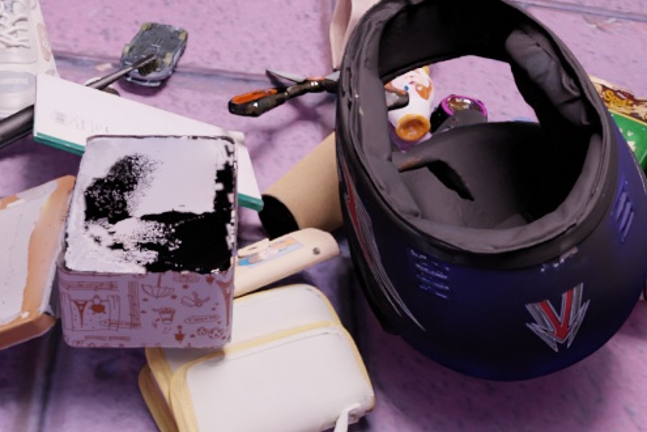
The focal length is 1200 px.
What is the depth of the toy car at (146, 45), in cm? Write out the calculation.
Edges: (121, 54), (183, 54)
Actual span across the view ≈ 6.7 cm
Span in pixels = 183 - 121 = 62 px
Distance = focal length · actual span / span in pixels = 1200 · 6.7 / 62 = 129.7 cm
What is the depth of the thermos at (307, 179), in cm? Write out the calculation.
Edges: (332, 133), (332, 233)
Actual span across the view ≈ 9.3 cm
Span in pixels = 233 - 133 = 100 px
Distance = focal length · actual span / span in pixels = 1200 · 9.3 / 100 = 111.6 cm
